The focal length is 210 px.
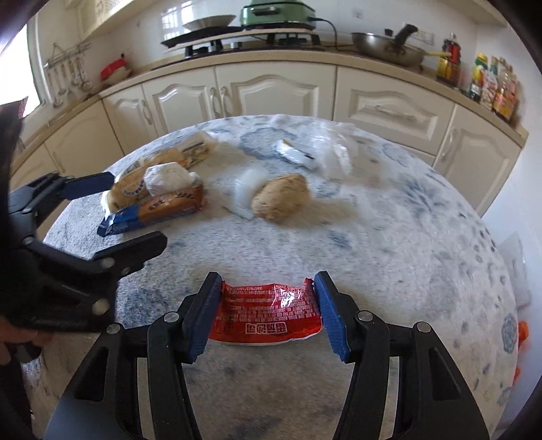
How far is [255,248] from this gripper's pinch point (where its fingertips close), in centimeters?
2.4

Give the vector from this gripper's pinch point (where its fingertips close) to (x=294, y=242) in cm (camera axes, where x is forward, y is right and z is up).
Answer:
(1.4, 1.8, 2.2)

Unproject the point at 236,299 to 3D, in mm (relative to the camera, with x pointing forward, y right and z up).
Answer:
(105, -16, -41)

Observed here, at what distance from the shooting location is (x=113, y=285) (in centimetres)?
8.7

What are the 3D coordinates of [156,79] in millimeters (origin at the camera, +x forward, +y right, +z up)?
(627, -452, 591)

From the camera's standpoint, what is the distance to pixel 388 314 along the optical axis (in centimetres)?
10.4

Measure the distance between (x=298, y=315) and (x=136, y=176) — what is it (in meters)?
0.188

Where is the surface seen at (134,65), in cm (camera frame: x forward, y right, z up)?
(106.1, -105.3, 124.8)

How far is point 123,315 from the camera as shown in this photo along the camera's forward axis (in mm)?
111

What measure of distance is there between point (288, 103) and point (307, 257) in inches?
24.40

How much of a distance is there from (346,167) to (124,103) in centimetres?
112.8

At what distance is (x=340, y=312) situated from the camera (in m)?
0.076

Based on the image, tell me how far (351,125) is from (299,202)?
0.517 ft

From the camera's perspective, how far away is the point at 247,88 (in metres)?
0.595

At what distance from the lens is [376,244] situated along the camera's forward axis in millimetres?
136

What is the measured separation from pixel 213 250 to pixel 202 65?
72.3cm

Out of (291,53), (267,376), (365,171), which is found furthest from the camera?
(291,53)

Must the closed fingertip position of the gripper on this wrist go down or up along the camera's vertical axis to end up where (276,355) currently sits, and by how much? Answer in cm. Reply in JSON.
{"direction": "down", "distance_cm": 3.6}

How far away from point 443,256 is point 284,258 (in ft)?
0.429

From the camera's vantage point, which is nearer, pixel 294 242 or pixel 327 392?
pixel 327 392

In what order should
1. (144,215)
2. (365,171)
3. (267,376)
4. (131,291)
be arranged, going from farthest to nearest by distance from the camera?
1. (365,171)
2. (144,215)
3. (131,291)
4. (267,376)

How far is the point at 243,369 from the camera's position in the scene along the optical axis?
92mm

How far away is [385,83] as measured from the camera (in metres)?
0.432

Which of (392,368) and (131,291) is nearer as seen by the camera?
(392,368)

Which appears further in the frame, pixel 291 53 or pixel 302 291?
pixel 291 53

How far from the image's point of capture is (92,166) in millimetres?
850

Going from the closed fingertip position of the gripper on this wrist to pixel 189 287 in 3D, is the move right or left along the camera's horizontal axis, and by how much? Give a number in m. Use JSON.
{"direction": "left", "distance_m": 0.051}
